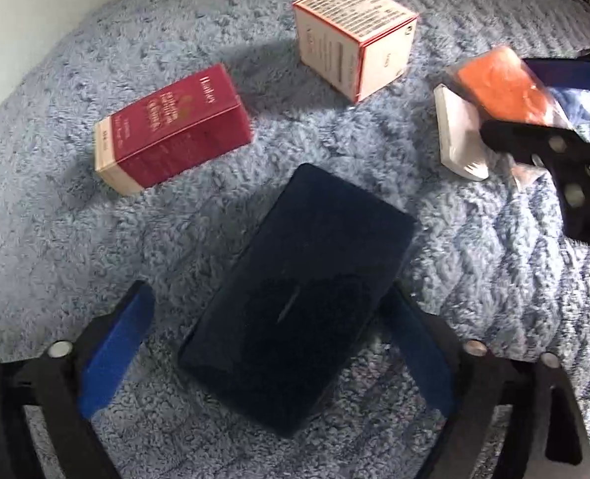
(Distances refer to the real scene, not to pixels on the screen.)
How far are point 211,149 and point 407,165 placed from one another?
0.087 meters

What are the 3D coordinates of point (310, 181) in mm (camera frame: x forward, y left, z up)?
(107, -5, 21)

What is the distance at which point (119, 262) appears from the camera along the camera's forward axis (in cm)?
12.2

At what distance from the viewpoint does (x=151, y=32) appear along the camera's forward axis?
16.2cm

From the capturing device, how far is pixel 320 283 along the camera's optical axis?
0.318 feet

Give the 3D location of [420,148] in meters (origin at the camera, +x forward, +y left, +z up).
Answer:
(0.127, -0.058, 0.040)

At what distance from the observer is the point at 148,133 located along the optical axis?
0.350 ft

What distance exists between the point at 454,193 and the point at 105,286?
16.2 centimetres

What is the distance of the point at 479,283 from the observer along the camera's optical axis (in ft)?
0.365

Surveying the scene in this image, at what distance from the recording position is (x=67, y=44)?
174 mm

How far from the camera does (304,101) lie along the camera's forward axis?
13.7 centimetres

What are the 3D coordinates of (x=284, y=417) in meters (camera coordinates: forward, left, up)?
(0.086, 0.002, -0.058)

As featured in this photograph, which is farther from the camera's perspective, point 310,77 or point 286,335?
point 310,77

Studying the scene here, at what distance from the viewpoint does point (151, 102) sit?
0.110 meters

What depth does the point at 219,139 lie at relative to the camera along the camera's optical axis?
121 millimetres

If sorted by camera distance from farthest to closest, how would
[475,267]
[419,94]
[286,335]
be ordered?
1. [419,94]
2. [475,267]
3. [286,335]

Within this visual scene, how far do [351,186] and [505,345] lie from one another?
0.321 feet

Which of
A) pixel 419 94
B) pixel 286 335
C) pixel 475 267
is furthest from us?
pixel 419 94

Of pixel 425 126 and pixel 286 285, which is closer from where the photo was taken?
pixel 286 285

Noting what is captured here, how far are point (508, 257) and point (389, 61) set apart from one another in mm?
104

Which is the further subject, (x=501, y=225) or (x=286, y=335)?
(x=501, y=225)

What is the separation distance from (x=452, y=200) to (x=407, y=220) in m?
0.037

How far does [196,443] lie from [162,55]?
0.213 m
